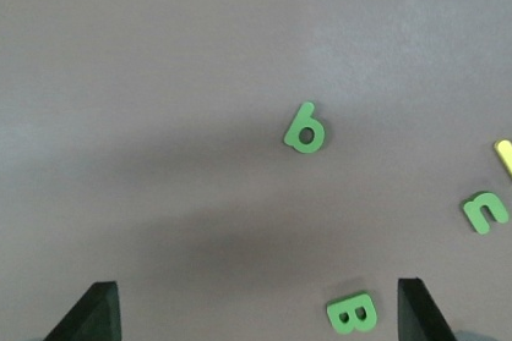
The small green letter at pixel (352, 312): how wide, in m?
I'd estimate 0.031m.
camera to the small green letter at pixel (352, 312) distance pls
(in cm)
Estimated at 32.1cm.
